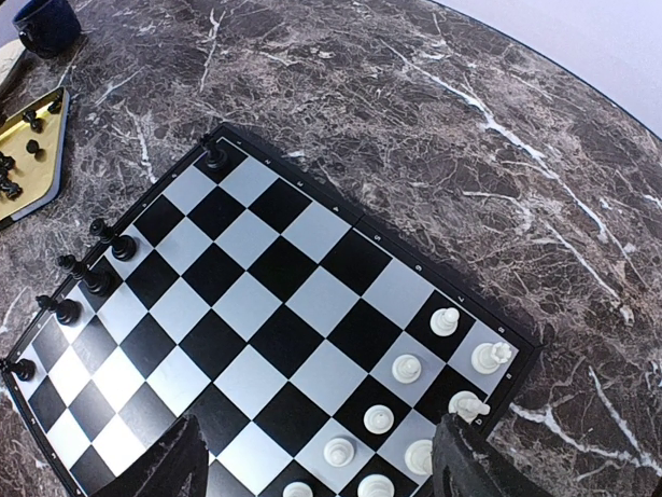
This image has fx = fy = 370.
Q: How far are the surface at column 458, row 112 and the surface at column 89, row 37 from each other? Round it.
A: 52 centimetres
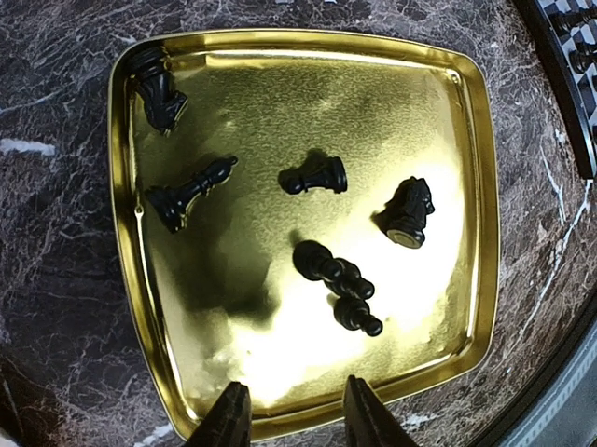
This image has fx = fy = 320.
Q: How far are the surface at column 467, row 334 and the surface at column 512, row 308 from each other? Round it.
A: 5 centimetres
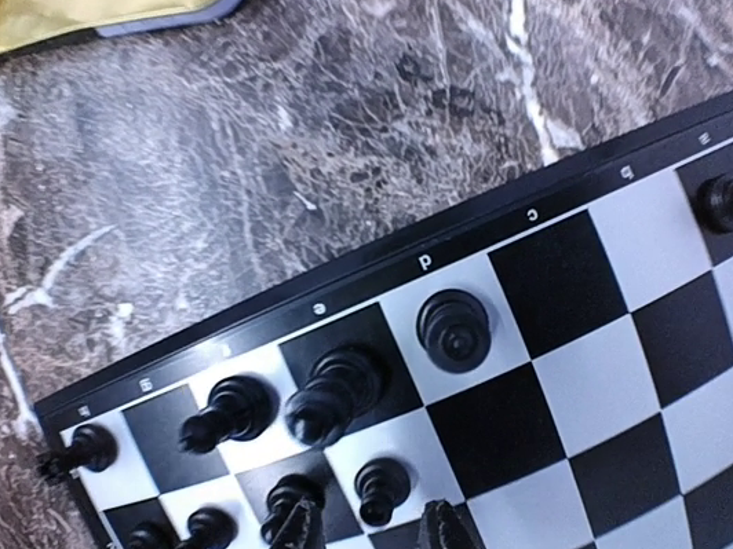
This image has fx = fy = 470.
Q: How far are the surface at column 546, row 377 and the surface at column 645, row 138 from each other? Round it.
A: 8 centimetres
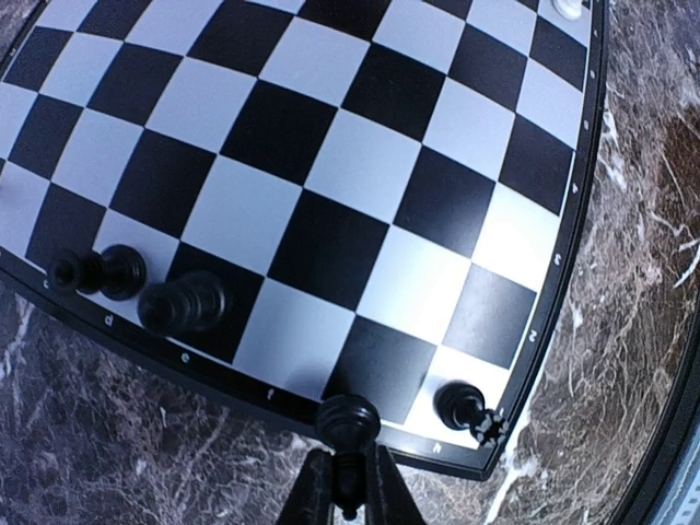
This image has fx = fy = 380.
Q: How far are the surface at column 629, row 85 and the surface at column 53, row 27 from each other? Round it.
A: 31 centimetres
